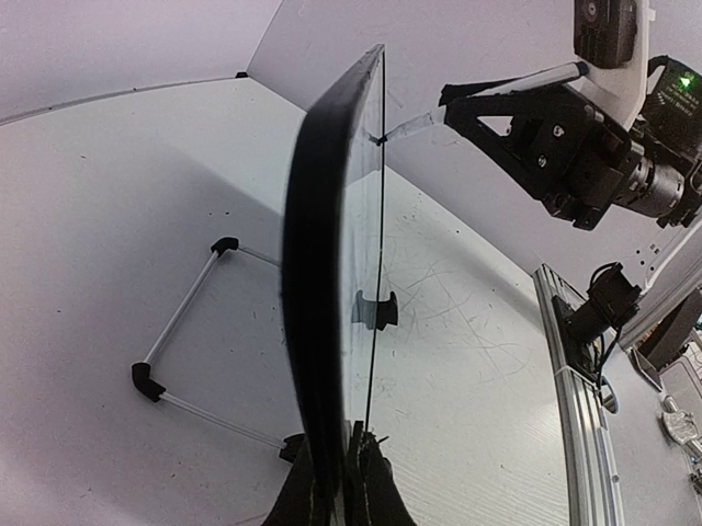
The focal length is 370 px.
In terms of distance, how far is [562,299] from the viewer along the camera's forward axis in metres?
0.630

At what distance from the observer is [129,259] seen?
253mm

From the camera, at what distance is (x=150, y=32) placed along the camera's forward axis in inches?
16.30

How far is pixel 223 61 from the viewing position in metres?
0.629

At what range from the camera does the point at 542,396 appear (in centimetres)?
40.4

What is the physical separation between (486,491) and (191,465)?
0.237m

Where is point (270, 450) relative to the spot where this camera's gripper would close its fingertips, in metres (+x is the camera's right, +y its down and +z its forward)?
(-0.044, 0.068, 0.113)

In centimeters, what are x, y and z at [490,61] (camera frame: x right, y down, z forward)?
(27.0, -35.3, 57.8)

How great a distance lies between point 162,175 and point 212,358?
208 millimetres

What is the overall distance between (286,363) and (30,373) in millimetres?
176

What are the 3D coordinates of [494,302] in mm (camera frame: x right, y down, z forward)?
(224, 68, 516)

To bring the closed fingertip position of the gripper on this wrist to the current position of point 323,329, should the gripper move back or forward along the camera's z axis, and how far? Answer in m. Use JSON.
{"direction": "back", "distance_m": 0.051}

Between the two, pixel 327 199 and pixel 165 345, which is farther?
pixel 165 345

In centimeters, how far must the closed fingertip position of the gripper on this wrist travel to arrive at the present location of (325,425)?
5.1

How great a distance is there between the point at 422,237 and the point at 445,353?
0.217m

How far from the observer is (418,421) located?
0.284 metres

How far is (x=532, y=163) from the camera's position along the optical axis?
20.1cm

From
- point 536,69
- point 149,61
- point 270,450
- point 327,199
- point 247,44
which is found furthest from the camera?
point 247,44

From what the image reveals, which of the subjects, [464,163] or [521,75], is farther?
[464,163]

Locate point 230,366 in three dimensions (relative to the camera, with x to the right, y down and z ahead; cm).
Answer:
(-7.5, 7.4, 23.8)

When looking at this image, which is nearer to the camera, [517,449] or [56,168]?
[56,168]

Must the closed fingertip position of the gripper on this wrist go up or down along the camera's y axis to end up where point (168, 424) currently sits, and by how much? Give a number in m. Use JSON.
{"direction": "down", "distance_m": 0.045}

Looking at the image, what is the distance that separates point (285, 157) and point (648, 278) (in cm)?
57.7

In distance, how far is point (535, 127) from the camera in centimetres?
19.7

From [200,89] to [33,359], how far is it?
517mm

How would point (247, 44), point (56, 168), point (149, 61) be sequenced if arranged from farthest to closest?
point (247, 44) → point (149, 61) → point (56, 168)

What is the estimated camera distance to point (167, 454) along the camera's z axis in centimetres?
17.2
